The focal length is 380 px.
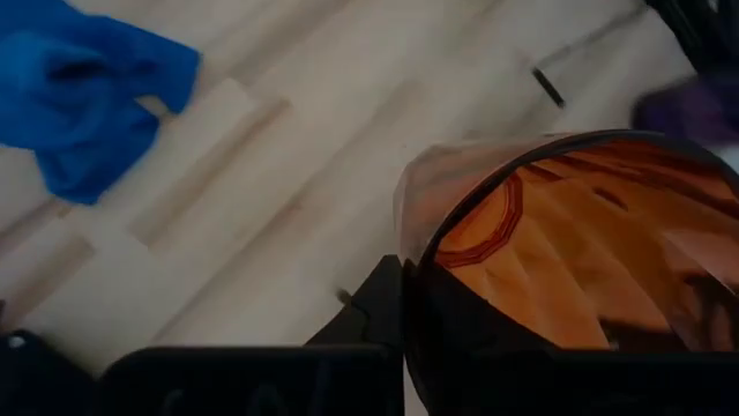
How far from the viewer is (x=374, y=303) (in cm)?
7.3

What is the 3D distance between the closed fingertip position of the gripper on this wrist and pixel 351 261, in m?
0.322

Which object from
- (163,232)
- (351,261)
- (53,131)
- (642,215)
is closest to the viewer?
(642,215)

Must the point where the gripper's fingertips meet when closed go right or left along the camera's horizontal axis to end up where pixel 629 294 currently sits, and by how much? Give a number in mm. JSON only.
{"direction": "right", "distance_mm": 76}

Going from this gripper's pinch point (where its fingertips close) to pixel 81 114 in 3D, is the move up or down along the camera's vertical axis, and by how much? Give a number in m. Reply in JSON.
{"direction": "up", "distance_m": 0.100}

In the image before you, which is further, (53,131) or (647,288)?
(53,131)

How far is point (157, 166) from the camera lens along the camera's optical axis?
367mm

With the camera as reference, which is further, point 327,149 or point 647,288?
point 327,149

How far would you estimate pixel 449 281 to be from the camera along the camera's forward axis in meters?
0.085

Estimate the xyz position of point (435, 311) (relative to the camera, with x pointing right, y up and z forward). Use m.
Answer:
(0.012, -0.019, 0.072)

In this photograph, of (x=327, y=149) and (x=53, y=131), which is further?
(x=327, y=149)

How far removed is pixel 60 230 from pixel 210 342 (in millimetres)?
173

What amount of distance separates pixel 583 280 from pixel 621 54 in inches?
23.82

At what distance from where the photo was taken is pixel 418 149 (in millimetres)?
458

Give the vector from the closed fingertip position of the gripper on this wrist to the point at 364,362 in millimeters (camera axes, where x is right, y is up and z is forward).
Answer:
(-11, 5, -75)

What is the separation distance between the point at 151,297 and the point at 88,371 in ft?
0.275

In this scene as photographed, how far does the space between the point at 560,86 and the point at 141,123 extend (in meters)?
0.531

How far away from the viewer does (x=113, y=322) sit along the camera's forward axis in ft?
1.158

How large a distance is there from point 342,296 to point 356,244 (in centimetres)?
6.1

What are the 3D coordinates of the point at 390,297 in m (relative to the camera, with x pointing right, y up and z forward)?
(0.004, -0.018, 0.076)

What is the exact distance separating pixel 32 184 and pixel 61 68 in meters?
0.111

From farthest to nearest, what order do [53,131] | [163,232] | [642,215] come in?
[163,232] → [53,131] → [642,215]

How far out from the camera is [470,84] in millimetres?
485

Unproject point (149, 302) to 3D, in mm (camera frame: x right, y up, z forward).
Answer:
(-218, -89, 363)

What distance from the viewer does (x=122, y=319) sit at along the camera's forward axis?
0.355 m

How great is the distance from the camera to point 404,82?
1.492 ft

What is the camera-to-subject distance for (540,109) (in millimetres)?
521
